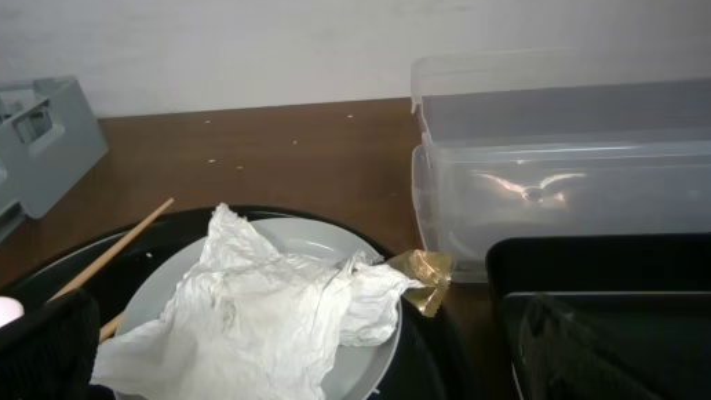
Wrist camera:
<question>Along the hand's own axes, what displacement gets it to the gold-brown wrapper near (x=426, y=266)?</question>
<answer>Right: 7.3 cm, then down: 10.9 cm, then forward: 15.1 cm</answer>
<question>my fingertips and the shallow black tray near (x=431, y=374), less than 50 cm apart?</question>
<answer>Yes</answer>
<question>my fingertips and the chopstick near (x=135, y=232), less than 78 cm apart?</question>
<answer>Yes</answer>
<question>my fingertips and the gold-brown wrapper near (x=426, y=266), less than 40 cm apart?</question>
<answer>Yes</answer>
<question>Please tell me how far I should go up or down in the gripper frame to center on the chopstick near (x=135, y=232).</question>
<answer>Down: 15.2 cm</answer>
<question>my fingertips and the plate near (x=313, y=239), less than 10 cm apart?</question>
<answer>No</answer>
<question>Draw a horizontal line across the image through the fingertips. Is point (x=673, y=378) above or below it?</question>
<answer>Below</answer>
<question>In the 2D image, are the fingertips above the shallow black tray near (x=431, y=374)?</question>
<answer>Yes</answer>
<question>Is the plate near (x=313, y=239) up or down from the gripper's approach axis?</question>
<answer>Down</answer>
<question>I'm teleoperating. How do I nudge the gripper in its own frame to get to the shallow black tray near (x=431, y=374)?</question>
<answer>Right: 7.1 cm, then down: 15.4 cm, then forward: 11.0 cm</answer>
